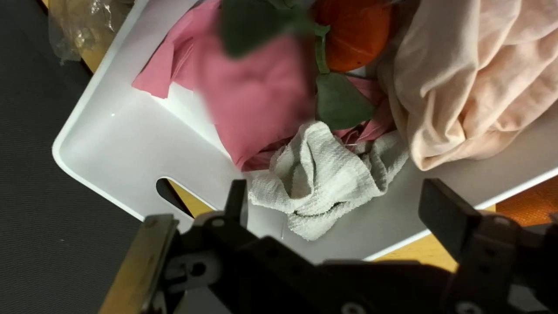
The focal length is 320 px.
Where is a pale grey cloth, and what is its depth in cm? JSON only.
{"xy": [326, 174], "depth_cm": 31.6}
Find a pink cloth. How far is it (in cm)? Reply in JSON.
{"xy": [256, 87], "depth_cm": 36.8}
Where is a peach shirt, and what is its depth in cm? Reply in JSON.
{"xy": [480, 87], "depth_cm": 22.6}
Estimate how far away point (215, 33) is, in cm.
34.1
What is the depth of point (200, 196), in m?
0.388
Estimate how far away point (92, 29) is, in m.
0.230
